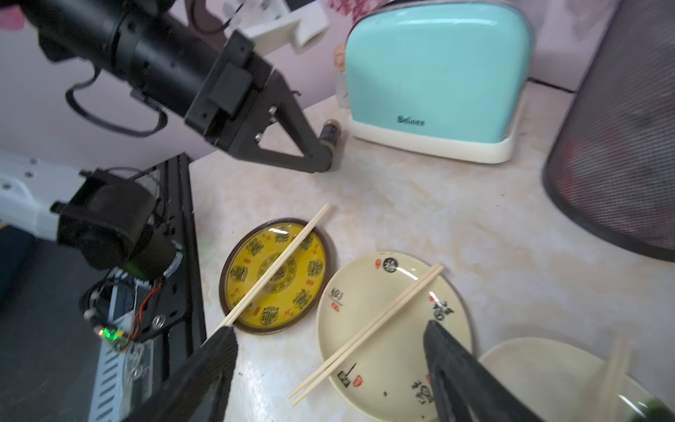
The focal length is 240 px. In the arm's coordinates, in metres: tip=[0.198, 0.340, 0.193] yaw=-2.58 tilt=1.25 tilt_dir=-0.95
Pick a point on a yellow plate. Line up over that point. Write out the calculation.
Yellow plate: pixel (303, 288)
Going straight down, the gripper lands at: (364, 403)
Offset right in the image ≈ -0.067 m
Offset up in the image ≈ 0.109 m
Image right, in the arm's axes = (cos(yaw), sin(yaw)) = (cos(-2.58), sin(-2.58)) = (-0.846, -0.533)
Image up, in the arm's axes = (-sin(yaw), cos(yaw)) = (0.533, -0.846)
Move = offset right × image right + offset up × image up = -0.067 × (-0.846, -0.533) + 0.109 × (0.533, -0.846) = (0.115, -0.057) m
Goal = tip + move = (0.198, 0.340) + (0.115, -0.057) = (0.313, 0.283) m
Length of the move = √(0.115² + (-0.057)²) = 0.128 m
Lined up already (within 0.02 m)? 0.128 ≥ 0.02, so no
